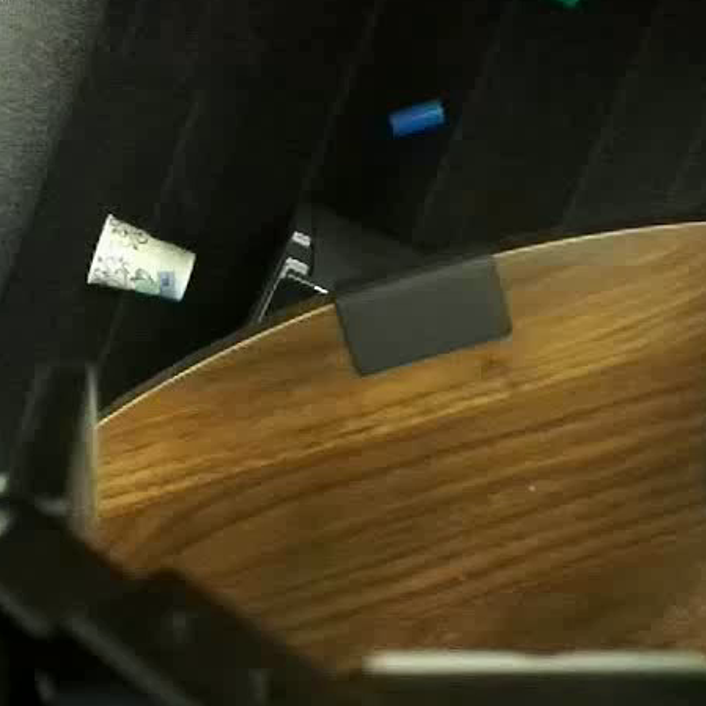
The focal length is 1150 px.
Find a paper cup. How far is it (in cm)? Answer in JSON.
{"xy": [140, 263], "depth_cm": 117.1}
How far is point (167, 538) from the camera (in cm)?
38.4
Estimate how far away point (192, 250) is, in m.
1.174
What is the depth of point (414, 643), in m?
0.383
